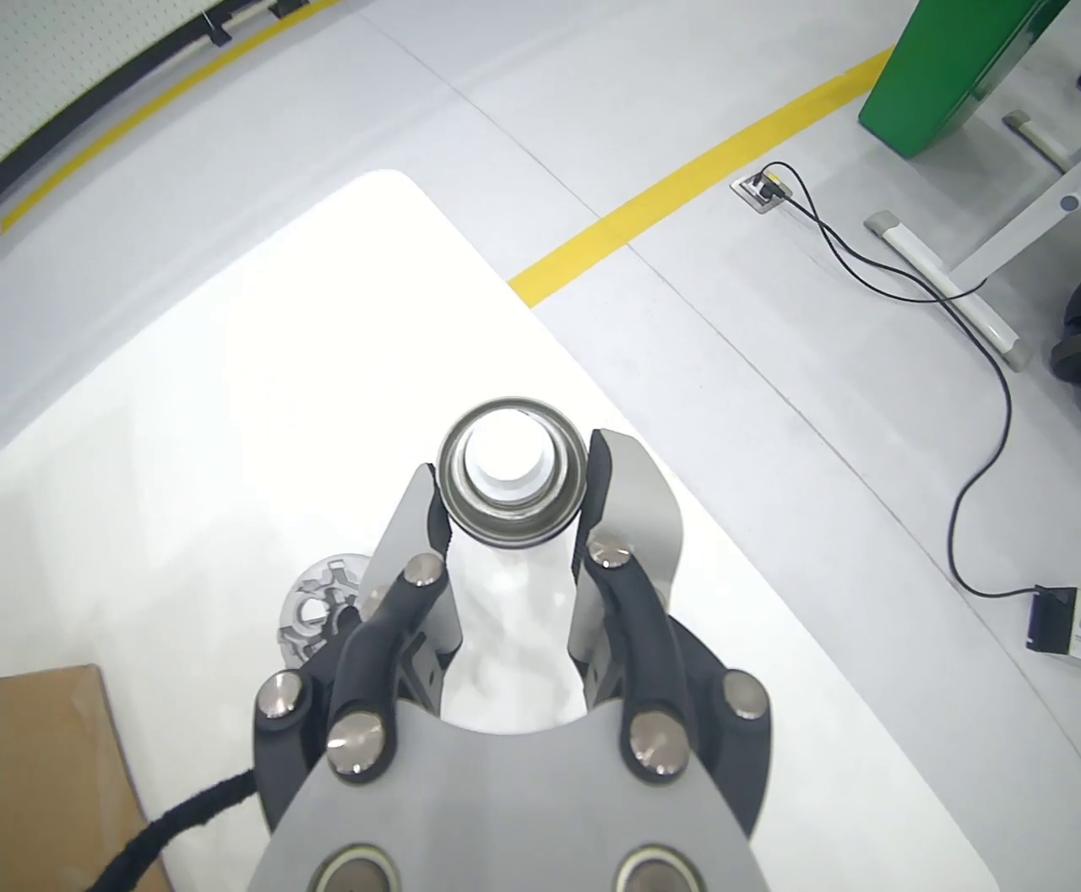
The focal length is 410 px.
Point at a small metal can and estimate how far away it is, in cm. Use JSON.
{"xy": [512, 459], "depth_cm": 10.5}
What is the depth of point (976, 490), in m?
0.81
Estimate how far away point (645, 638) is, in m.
0.07
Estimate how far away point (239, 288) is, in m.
0.28
